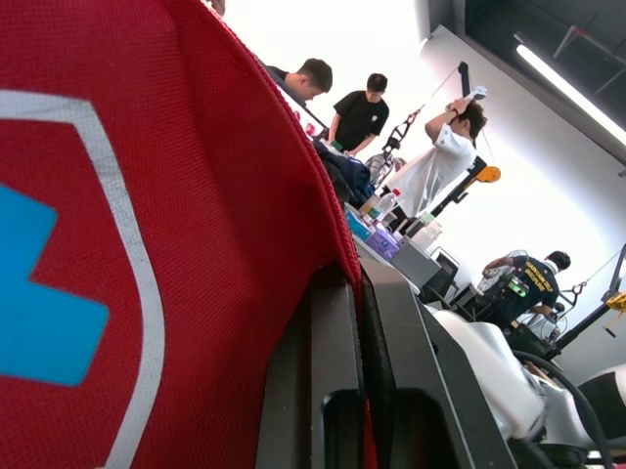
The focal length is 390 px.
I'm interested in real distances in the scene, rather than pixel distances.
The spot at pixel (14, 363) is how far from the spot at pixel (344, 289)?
6.8 cm
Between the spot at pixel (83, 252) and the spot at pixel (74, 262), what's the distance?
0.3 cm
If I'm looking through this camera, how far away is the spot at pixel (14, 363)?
7.7 cm
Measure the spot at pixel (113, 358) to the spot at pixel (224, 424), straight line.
3.0 cm
